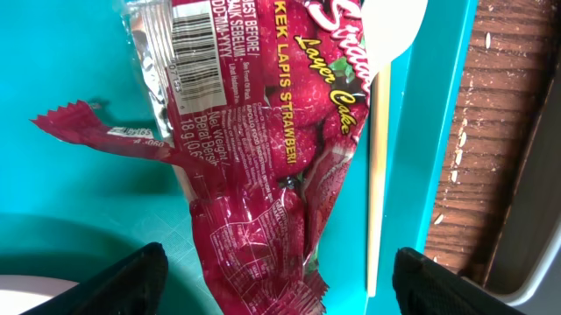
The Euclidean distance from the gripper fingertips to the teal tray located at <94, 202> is 8.1 centimeters.
